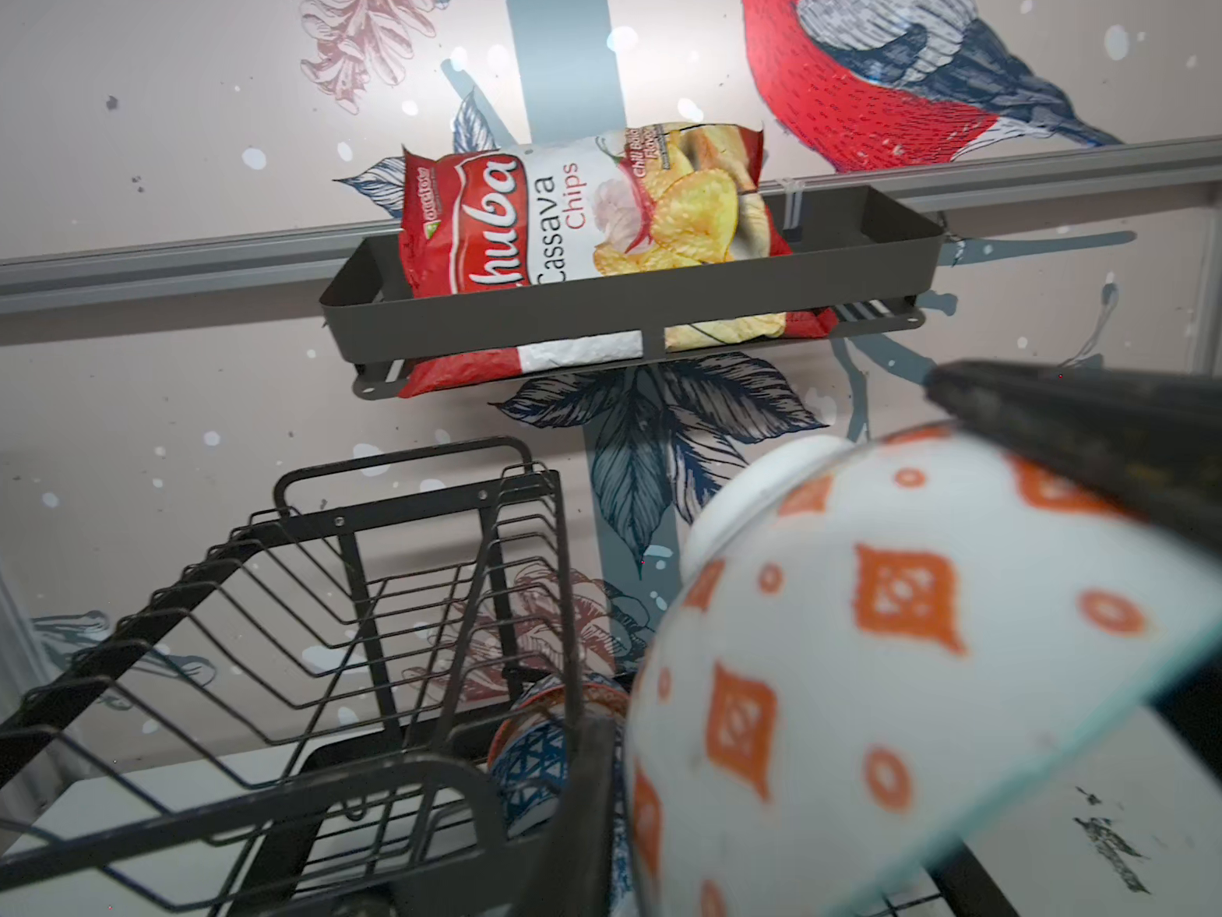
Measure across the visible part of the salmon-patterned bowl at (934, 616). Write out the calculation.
Real span ~ 6.6 cm
Opposite edges: (634, 841), (1093, 494)
Apparent span = sqrt((1093 - 634)**2 + (841 - 494)**2) = 575 px
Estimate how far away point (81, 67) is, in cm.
39.6
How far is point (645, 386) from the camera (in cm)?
51.7
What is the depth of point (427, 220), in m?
0.37
